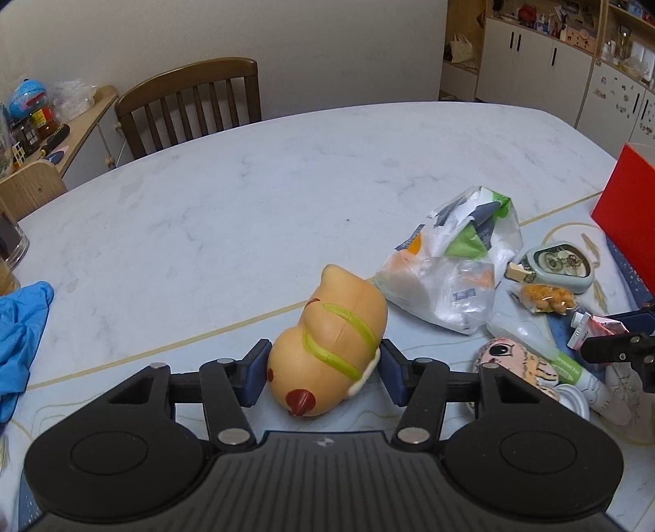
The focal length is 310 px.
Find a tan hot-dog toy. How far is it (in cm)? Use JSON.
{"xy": [321, 361], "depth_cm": 12.2}
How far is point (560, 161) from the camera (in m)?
0.342
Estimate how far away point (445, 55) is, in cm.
223.0
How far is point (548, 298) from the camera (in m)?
0.177
